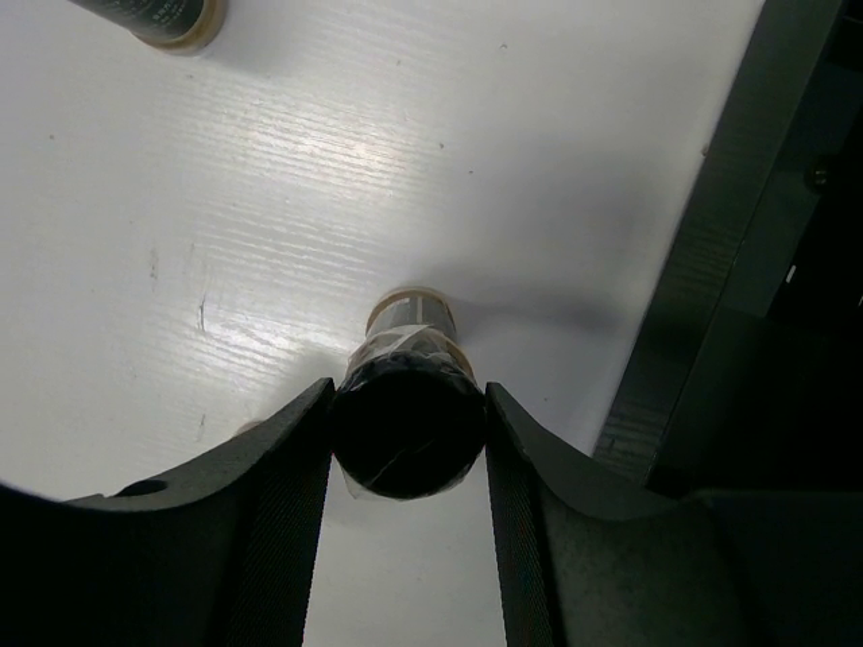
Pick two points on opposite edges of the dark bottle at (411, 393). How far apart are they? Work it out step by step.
True size ≈ 3.7 cm
Opposite edges: (336, 393), (482, 393)
Size in the image = 482 - 336 = 146 px
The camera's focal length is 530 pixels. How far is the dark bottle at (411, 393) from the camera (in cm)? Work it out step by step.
Depth = focal length · true size / size in the image = 530 · 3.7 / 146 = 13.4 cm
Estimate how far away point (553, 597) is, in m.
0.063
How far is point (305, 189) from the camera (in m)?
0.217
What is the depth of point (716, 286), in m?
0.177
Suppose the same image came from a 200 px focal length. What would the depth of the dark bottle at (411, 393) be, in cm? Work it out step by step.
Depth = focal length · true size / size in the image = 200 · 3.7 / 146 = 5.1 cm
